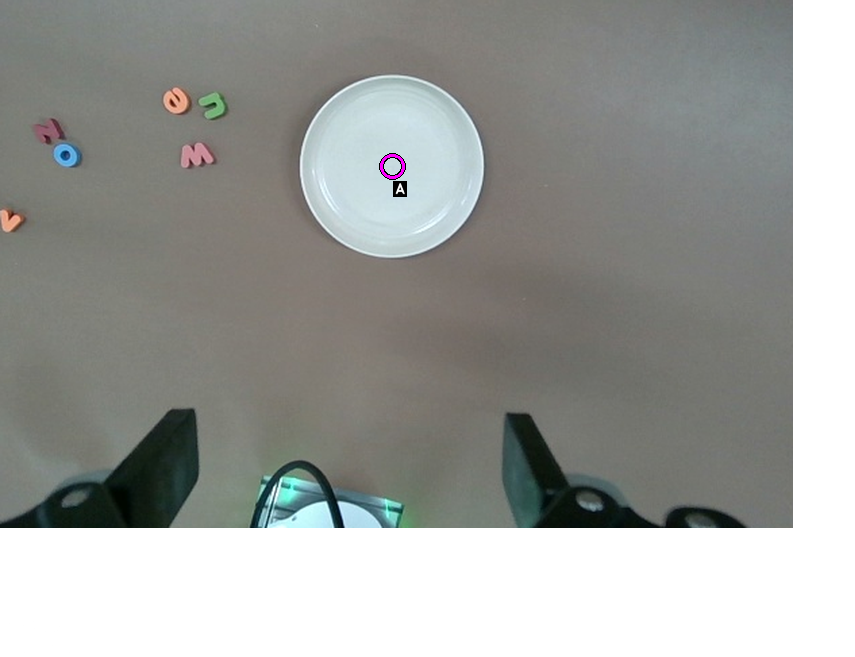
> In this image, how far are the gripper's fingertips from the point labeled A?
44.1 centimetres
